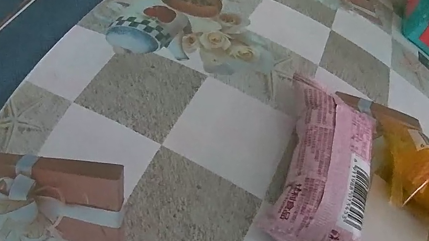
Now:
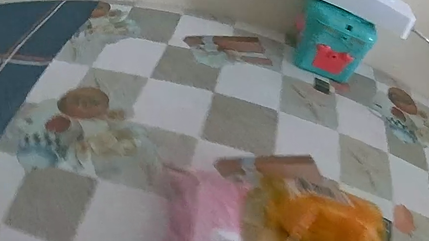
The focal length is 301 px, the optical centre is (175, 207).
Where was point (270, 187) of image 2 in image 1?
[383, 137]
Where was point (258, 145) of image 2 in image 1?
[372, 92]
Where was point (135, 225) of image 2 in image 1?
[246, 134]
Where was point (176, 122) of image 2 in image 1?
[295, 44]
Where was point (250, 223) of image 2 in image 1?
hidden
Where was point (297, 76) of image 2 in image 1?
[404, 44]
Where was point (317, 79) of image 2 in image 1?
[420, 54]
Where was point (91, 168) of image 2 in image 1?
[199, 63]
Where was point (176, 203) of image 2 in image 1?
[310, 116]
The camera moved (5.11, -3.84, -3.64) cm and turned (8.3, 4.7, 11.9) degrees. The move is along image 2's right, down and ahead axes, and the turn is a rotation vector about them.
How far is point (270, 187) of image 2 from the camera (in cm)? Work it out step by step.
Same point in image 1: (383, 137)
Lens distortion: too large to triangulate
Depth ≈ 23.6 cm
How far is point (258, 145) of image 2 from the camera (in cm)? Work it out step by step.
Same point in image 1: (372, 92)
Lens distortion: too large to triangulate
Depth ≈ 25.2 cm
